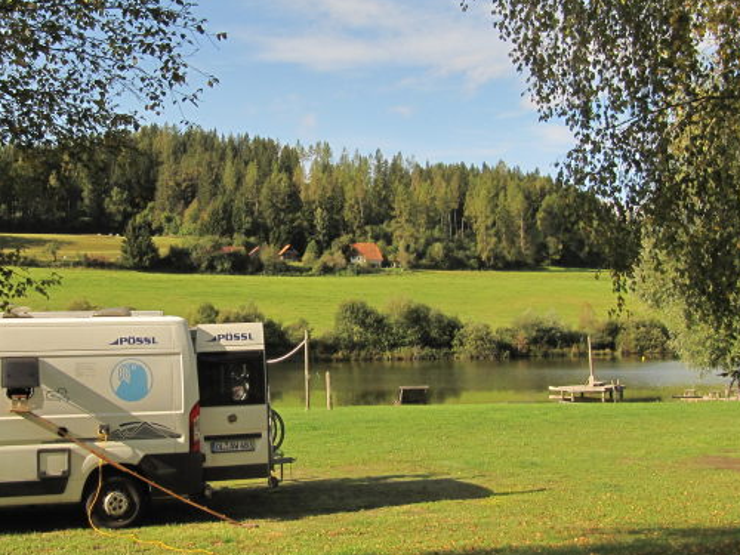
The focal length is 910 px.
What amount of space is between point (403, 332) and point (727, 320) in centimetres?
5609

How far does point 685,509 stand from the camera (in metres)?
12.0

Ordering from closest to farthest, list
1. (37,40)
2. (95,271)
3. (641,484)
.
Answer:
(37,40), (641,484), (95,271)

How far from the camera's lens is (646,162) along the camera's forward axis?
7.31 m

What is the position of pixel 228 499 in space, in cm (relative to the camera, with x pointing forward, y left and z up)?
(1305, 203, -317)

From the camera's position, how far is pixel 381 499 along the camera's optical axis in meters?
12.9

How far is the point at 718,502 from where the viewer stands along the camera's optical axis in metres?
12.5

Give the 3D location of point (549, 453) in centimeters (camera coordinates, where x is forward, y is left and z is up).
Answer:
(1739, -328, -323)

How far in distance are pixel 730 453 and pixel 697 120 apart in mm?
12264

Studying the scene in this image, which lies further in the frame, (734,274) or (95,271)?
(95,271)

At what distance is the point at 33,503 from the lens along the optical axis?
35.6 ft

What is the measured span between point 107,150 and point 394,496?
27.3ft

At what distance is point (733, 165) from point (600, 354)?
60386mm

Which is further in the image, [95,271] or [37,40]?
[95,271]

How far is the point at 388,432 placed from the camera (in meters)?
20.2

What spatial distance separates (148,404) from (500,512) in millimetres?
4600

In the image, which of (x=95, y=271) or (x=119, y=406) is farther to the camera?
(x=95, y=271)

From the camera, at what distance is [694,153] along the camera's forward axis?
6.98 m

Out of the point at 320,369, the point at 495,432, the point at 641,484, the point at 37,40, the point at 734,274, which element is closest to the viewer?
the point at 37,40

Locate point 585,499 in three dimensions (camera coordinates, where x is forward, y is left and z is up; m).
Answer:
(12.64, -2.84, -2.94)

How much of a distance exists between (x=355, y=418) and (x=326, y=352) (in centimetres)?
3841

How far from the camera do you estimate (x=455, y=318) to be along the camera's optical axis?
65904 millimetres

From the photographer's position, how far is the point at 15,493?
35.2ft
